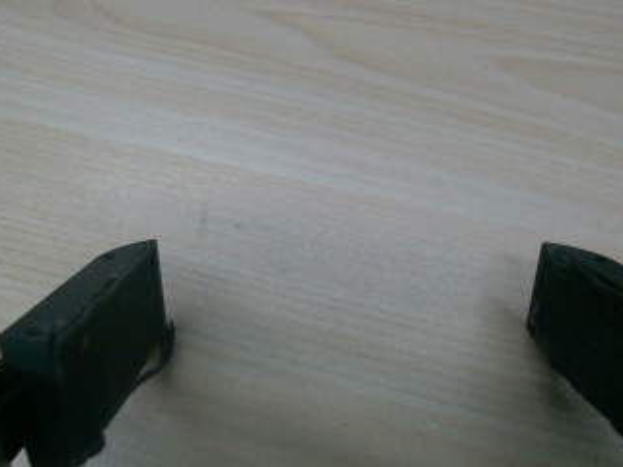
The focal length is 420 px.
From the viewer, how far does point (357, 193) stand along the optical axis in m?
0.119

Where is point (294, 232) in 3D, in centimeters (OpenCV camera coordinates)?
(-0.4, 0.0, 11.3)

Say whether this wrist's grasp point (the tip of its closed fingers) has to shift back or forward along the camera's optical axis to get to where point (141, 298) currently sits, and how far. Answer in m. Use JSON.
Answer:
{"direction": "back", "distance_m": 0.037}

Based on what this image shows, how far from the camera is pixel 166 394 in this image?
94 mm

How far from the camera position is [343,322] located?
10.2cm

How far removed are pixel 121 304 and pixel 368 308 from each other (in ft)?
0.188

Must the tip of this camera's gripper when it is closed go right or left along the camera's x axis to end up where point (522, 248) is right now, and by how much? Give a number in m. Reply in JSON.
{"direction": "right", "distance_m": 0.048}

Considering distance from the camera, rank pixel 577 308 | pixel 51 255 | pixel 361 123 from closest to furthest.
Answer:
pixel 577 308
pixel 51 255
pixel 361 123

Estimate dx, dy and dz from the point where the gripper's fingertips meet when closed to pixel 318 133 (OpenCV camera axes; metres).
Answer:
(-0.006, -0.037, 0.017)

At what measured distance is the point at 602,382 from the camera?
0.071 metres

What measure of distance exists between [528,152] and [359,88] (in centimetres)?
5.6

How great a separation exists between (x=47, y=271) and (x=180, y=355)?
0.043m

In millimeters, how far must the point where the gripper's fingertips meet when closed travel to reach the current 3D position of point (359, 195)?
19

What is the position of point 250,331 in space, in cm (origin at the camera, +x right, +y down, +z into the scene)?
(-1.5, 2.3, 10.1)

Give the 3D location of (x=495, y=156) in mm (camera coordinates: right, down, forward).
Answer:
(55, -23, 125)

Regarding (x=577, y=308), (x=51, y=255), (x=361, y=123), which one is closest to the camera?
(x=577, y=308)

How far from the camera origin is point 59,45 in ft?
0.485

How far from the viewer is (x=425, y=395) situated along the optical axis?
95 mm

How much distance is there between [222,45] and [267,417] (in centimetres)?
12.2

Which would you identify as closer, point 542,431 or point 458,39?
point 542,431

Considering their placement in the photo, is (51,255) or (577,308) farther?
(51,255)

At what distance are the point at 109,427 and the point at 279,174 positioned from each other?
0.247 ft

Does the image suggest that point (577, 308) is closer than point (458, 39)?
Yes

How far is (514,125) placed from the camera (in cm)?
13.1

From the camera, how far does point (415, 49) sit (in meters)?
0.147

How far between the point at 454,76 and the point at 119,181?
0.111 m

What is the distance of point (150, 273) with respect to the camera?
0.080 meters
